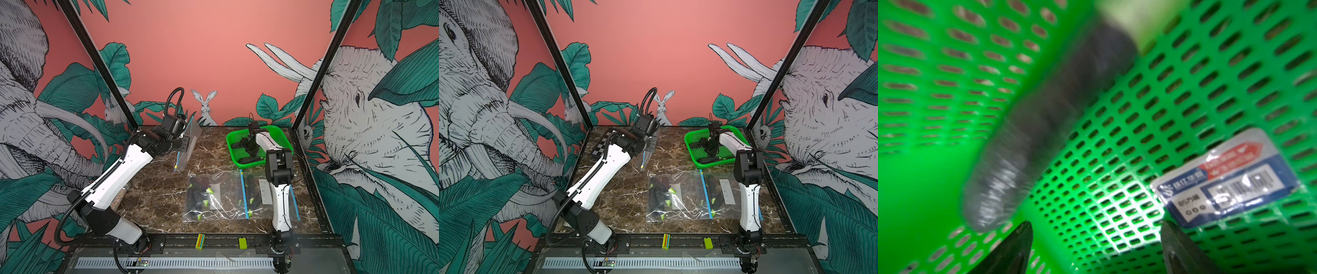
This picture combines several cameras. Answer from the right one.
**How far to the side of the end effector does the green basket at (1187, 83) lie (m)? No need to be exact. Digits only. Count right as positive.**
0.04

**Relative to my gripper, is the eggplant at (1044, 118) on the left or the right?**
left

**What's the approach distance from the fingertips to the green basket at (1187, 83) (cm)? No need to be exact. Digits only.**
1

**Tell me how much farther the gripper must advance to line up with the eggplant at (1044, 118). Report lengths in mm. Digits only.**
6

